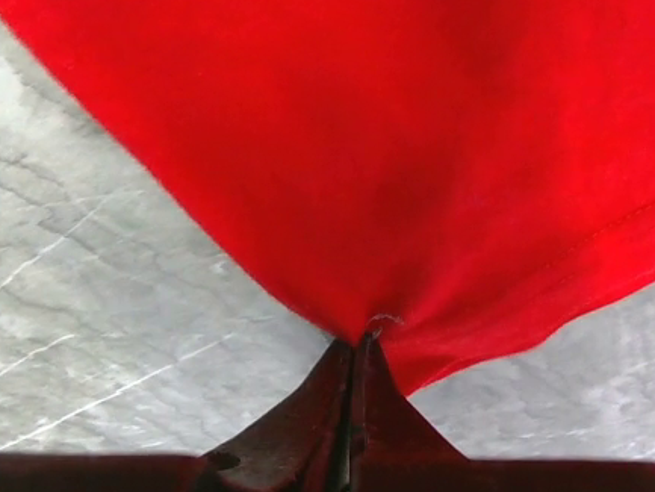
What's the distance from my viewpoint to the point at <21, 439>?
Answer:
16.4 centimetres
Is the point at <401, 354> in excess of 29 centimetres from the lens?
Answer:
no
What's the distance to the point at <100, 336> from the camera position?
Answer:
13.8 centimetres
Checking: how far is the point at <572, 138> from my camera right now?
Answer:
10.8 centimetres
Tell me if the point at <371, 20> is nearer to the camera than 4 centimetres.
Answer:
no
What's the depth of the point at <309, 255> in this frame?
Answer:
12.5 centimetres
